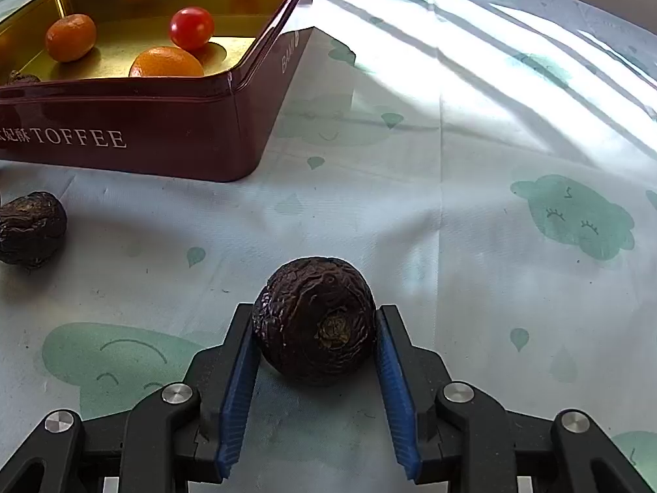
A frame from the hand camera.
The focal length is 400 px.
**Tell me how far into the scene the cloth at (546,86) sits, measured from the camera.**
23.2 cm

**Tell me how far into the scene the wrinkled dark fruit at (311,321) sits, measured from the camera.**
10.4 cm

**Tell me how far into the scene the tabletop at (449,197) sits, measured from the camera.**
16.4 cm

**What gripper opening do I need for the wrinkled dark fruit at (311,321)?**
3.4 cm

